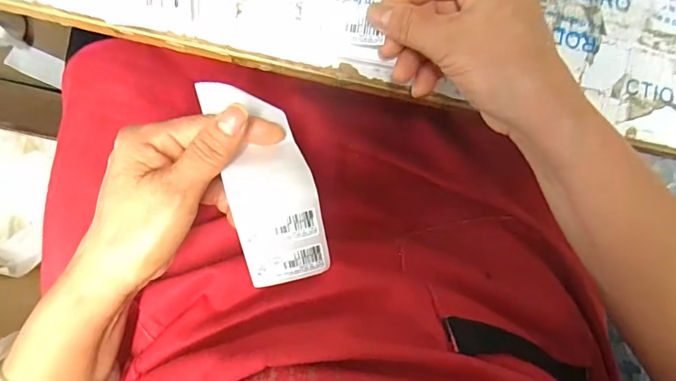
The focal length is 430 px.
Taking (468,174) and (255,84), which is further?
(255,84)

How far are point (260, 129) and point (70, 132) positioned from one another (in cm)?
19.3

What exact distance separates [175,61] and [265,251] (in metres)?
0.21

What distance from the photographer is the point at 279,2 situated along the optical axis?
11.71 inches

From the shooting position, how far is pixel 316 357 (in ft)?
0.78

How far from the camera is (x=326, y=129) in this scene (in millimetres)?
420

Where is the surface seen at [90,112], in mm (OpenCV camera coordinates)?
(-203, -64, 354)

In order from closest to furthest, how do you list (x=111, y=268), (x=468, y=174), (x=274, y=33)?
(x=111, y=268) < (x=274, y=33) < (x=468, y=174)

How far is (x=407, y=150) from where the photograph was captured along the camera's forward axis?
0.40 m

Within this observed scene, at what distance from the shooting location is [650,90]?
13.25 inches

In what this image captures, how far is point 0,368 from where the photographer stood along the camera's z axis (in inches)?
9.07

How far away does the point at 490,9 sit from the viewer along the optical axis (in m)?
0.23

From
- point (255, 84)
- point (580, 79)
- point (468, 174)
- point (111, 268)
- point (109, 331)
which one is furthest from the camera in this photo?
point (255, 84)

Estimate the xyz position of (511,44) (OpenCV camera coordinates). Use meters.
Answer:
(0.090, -0.075, 0.224)

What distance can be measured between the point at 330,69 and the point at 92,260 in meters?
0.19

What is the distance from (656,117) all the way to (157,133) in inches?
14.26

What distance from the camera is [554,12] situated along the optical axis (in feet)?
1.07

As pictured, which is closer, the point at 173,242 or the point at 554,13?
the point at 173,242

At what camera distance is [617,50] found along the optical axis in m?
0.33

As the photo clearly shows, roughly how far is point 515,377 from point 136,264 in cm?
22.0

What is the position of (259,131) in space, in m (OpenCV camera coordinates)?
(-0.048, -0.036, 0.264)

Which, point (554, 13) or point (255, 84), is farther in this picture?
point (255, 84)

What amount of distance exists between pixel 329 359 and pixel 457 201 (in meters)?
0.19
